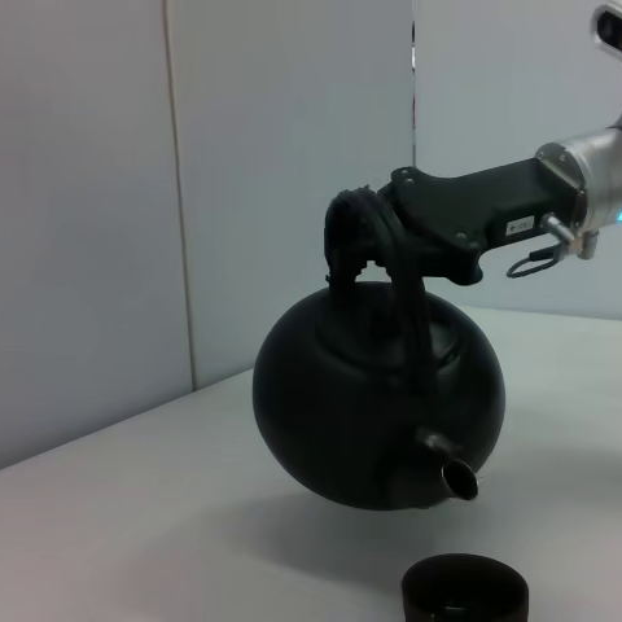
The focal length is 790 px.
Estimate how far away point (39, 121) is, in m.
0.543
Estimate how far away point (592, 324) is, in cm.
88.1
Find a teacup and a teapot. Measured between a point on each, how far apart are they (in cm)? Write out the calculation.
Teacup: pixel (464, 592), depth ≈ 34.5 cm
Teapot: pixel (364, 403), depth ≈ 35.5 cm
Difference in the image plane ≈ 9.1 cm
Depth difference = 35.5 - 34.5 = 1.0 cm
Straight-line distance = sqrt(difference in the image plane^2 + depth difference^2) = sqrt(9.1^2 + 1.0^2) = 9.2 cm
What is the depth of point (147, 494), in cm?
49.6
